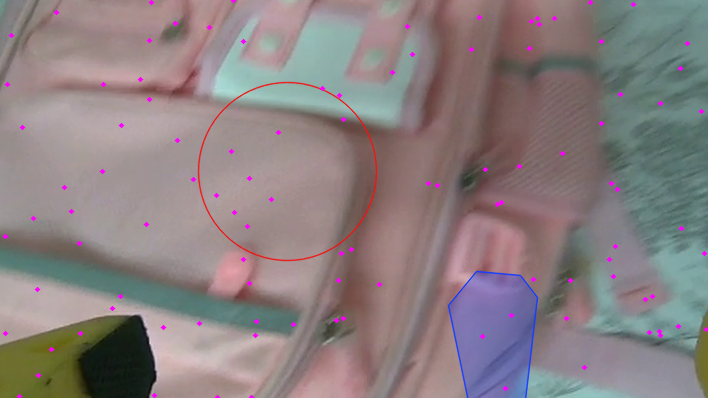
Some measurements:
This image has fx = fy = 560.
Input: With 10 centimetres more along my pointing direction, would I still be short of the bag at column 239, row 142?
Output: Yes
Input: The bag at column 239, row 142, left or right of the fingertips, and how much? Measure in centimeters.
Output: Around 8.3 centimetres left.
